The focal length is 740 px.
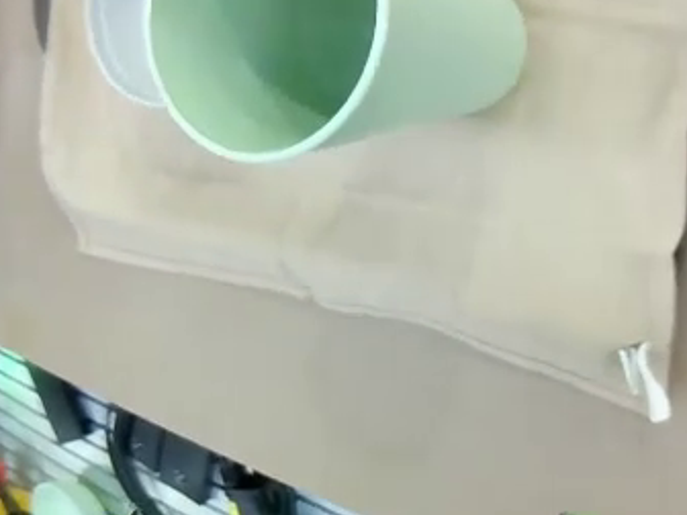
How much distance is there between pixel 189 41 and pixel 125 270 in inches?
11.48

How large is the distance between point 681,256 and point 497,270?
0.09 meters

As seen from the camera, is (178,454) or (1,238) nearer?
(1,238)

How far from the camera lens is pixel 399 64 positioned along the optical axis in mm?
200

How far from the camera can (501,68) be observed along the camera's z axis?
29.6 cm

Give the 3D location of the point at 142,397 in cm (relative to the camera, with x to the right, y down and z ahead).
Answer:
(-14.7, 10.1, 52.1)

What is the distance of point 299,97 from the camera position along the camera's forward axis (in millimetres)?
279

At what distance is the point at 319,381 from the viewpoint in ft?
1.42

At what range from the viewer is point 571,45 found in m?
0.31

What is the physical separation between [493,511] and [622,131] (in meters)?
0.21

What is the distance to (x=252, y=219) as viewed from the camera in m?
0.41

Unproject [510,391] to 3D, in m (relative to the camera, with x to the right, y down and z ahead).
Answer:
(0.086, 0.068, 0.369)

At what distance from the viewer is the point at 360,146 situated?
37.6 centimetres

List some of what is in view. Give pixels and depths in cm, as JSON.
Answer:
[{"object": "green tumbler", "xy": [322, 19], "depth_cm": 29.8}]

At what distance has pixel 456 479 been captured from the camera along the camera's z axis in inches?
15.59

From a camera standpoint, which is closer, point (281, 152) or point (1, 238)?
point (281, 152)

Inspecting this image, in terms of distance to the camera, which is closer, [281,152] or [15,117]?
[281,152]

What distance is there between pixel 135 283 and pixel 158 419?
0.334ft
